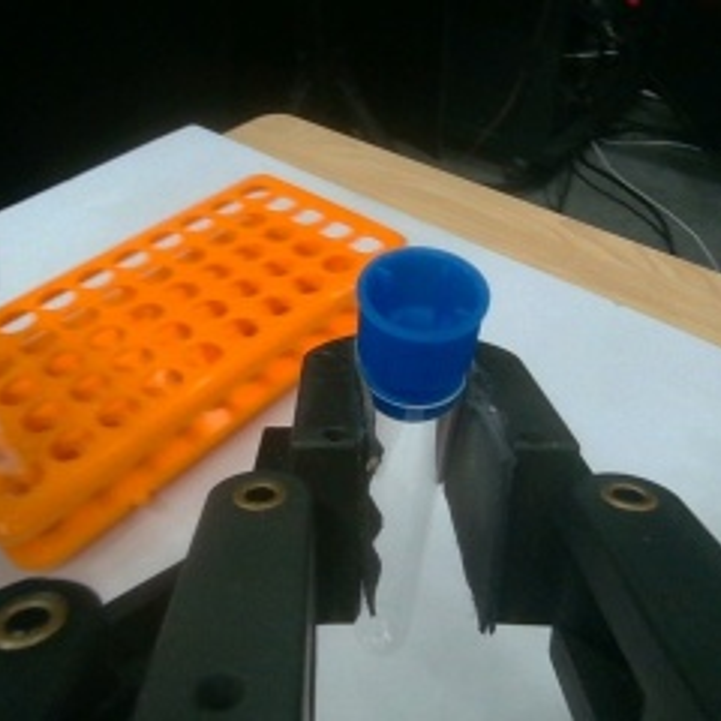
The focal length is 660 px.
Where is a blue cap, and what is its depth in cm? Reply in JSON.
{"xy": [419, 289], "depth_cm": 7.4}
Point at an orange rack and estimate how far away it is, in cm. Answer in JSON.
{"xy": [133, 358], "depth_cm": 30.1}
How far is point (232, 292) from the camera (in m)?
0.331
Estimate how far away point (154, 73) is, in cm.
128.8
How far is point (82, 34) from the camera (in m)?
1.114
